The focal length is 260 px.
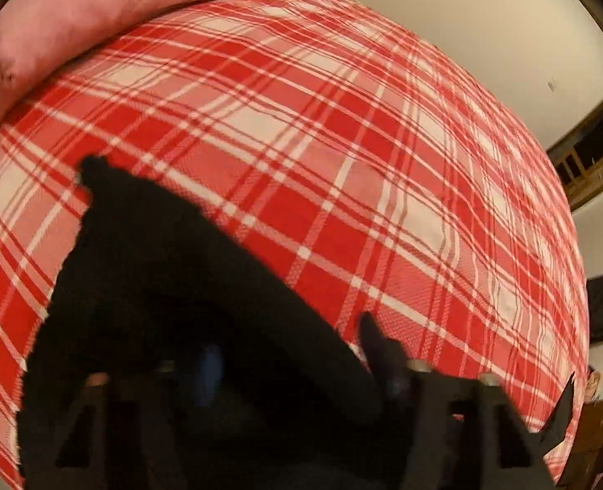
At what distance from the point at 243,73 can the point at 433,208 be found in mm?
236

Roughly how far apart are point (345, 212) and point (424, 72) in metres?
0.488

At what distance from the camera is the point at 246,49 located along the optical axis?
0.239 m

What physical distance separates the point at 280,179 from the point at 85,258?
0.140 meters

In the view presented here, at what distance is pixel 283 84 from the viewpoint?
0.226 m

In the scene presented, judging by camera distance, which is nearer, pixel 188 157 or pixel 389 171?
pixel 188 157

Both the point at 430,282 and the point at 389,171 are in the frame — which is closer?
the point at 430,282

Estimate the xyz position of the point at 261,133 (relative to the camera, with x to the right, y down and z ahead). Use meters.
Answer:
(-0.031, -0.089, 0.188)

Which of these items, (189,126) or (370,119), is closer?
(189,126)

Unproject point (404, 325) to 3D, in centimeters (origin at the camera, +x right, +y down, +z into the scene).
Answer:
(7.3, 5.6, 16.2)

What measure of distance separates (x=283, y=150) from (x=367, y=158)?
78 millimetres

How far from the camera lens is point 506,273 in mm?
244

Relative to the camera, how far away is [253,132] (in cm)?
18.6

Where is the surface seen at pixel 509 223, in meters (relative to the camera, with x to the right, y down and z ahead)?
(0.320, -0.035, 0.293)

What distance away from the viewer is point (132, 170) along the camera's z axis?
0.140m

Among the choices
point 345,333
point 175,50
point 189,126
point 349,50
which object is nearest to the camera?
point 345,333

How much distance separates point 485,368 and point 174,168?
0.319m

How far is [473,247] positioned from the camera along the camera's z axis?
229mm

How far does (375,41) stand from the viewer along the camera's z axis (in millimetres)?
402

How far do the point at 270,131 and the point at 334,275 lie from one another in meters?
0.126

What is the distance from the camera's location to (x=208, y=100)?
18.6cm

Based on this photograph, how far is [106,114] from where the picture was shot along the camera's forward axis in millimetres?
148

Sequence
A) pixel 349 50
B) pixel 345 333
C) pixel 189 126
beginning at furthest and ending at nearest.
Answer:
pixel 349 50
pixel 189 126
pixel 345 333
